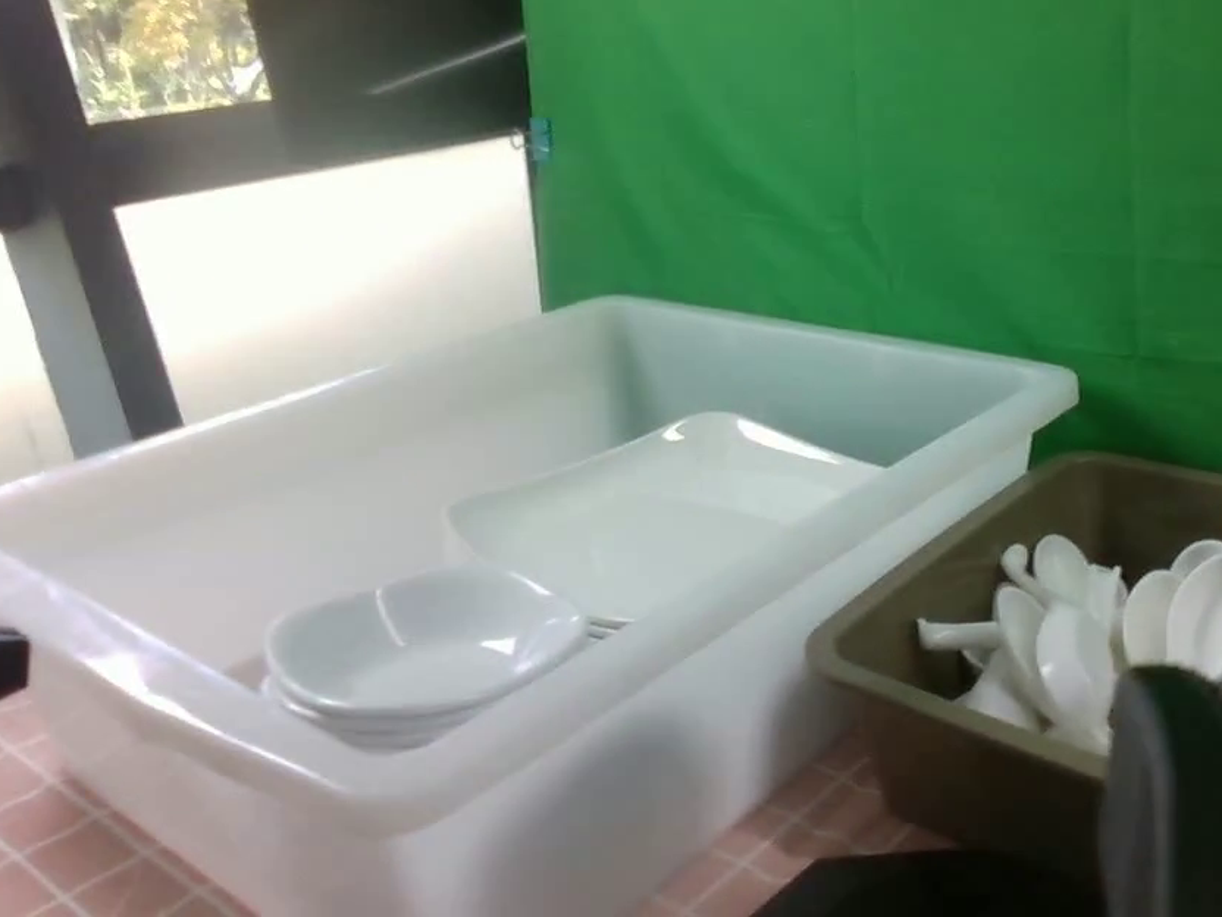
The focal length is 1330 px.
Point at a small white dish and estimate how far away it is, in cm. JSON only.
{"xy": [432, 642], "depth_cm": 58.6}
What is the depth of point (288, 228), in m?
2.095
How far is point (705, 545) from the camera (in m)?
0.765
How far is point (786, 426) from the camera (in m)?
0.910
